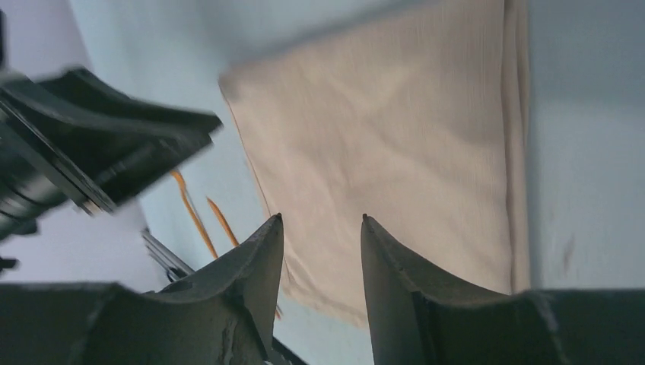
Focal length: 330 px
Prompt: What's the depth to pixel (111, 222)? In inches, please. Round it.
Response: 31 inches

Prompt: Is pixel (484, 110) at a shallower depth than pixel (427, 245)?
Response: yes

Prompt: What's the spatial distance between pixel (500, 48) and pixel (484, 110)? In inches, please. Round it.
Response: 1 inch

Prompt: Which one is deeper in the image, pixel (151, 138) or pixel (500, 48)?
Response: pixel (151, 138)

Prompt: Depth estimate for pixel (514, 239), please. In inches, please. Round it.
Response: 7 inches

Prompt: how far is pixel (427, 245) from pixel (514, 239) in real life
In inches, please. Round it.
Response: 2 inches

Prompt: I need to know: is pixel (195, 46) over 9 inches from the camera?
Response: yes

